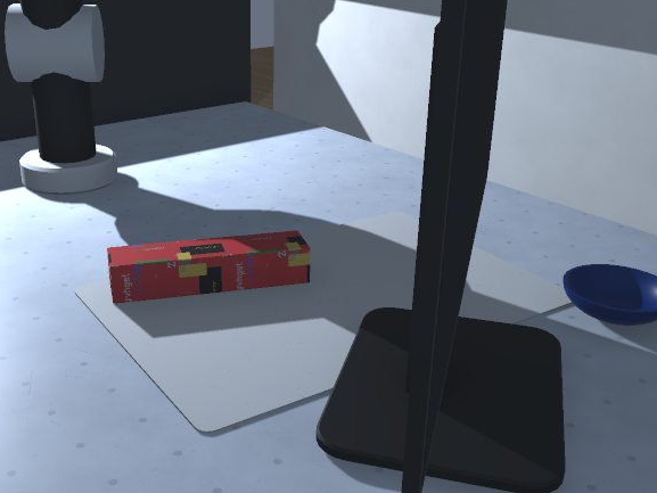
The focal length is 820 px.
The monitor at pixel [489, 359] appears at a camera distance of 671 millimeters.
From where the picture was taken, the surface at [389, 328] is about 712 millimeters away.
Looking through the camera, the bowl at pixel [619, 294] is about 799 millimeters away.
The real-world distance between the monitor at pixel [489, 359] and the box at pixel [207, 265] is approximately 276 millimeters.
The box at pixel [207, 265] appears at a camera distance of 772 millimeters.
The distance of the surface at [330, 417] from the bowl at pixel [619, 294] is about 358 millimeters.
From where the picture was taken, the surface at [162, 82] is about 1398 millimeters away.
